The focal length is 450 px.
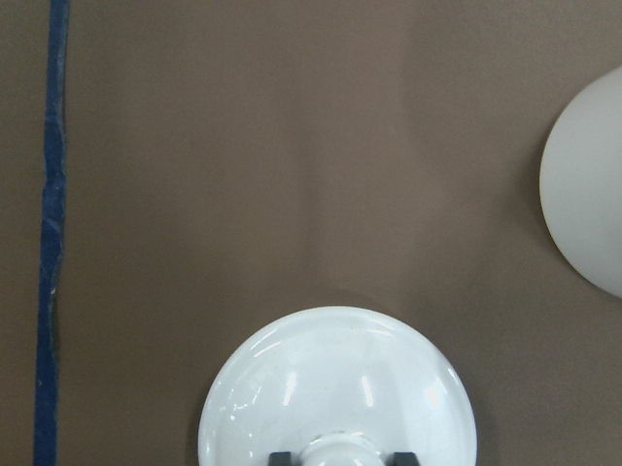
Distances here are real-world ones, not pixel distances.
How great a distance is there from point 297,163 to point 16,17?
13.3 centimetres

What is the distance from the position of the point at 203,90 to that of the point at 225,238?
6.2 cm

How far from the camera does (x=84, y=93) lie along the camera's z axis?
188 millimetres

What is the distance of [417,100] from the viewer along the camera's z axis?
0.620ft

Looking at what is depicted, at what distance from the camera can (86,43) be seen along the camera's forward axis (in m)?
0.188

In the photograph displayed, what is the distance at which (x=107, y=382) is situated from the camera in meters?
0.188

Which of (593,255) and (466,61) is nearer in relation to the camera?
(593,255)

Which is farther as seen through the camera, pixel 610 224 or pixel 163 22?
pixel 163 22

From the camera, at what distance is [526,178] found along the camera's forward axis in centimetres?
19.0

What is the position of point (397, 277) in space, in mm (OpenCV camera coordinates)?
(36, 18, 189)

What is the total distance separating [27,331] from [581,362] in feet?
0.765

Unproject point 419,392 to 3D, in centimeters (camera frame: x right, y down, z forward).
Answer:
(4.1, 6.0, 17.2)

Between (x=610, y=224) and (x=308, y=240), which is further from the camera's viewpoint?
(x=308, y=240)

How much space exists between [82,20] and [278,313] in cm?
14.7

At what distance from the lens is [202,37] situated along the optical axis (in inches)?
7.41

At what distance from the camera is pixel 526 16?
7.44 inches

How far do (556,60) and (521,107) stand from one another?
0.025 meters

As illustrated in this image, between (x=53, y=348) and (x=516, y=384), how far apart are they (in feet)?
0.638

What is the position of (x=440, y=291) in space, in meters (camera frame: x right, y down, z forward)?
(0.054, 0.024, 0.189)

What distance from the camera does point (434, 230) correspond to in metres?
0.189

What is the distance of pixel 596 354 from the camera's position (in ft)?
0.622
